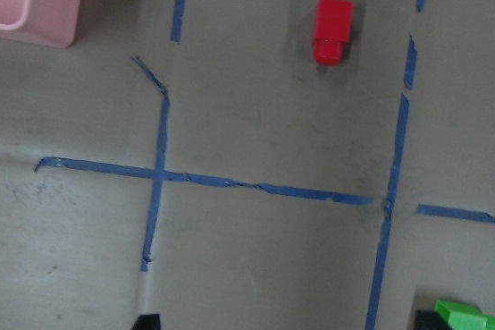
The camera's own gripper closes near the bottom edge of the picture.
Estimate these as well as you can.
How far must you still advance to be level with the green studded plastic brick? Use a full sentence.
Moving straight along its axis, the tool tip reaches the level of the green studded plastic brick after 22.9 cm.

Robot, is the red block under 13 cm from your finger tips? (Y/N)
N

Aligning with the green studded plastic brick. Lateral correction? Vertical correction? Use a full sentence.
The lateral and vertical move bringing the gripper in line with the green studded plastic brick is 20.2 cm right and 11.9 cm down.

